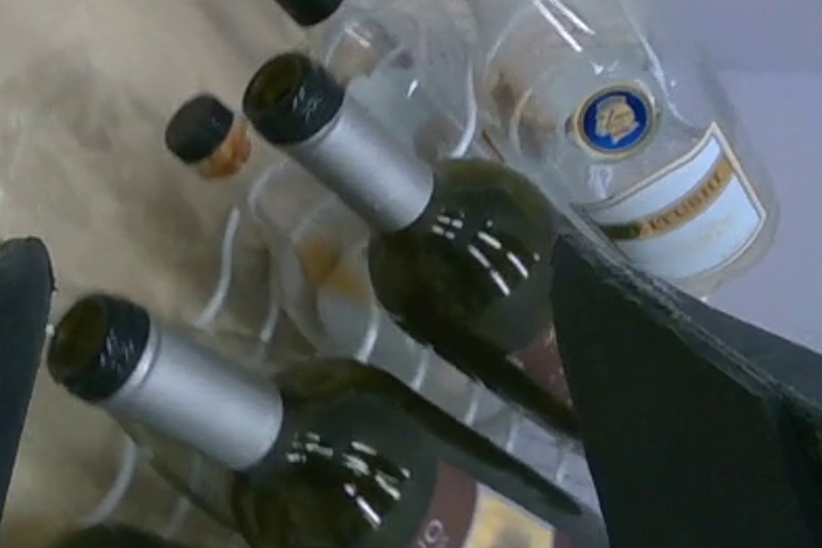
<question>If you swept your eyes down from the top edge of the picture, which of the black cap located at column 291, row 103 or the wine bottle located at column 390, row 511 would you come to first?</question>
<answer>the black cap</answer>
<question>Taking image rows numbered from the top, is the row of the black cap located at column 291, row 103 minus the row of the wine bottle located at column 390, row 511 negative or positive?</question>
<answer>negative</answer>
